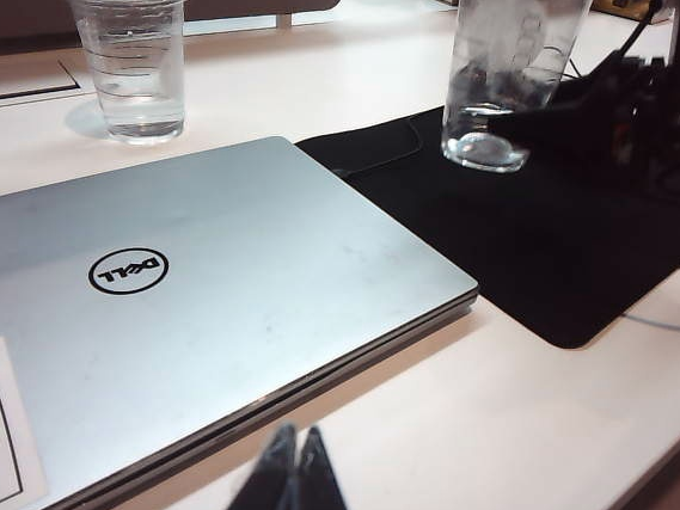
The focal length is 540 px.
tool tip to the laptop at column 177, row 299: 20.6 cm
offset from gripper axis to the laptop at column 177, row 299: left: 8.4 cm; down: 9.1 cm
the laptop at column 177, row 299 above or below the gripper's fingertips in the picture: above
